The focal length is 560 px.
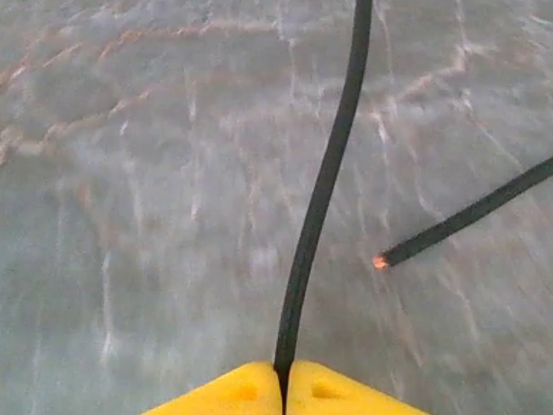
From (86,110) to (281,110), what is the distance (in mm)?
46

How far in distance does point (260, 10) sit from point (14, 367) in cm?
9.7

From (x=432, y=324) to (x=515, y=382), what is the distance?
0.063ft

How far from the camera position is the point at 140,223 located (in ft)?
0.408

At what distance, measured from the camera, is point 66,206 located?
0.418 ft

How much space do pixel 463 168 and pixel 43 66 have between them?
0.323 ft

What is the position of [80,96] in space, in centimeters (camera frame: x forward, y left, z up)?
(12.9, 4.5, 2.6)

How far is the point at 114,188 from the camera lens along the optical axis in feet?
0.413

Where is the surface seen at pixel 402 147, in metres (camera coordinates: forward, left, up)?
(0.116, -0.027, 0.013)

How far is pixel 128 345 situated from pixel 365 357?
0.051 m

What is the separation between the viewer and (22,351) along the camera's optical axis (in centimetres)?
12.7

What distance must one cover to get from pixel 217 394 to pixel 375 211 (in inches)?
2.08

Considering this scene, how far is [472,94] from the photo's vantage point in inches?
4.51

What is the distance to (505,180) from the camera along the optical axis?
113 millimetres

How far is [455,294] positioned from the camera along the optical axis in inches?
4.44

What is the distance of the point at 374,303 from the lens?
0.115 metres

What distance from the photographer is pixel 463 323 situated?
0.368 feet

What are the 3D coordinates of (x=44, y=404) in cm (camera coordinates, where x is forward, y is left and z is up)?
(12.5, 5.1, -4.3)
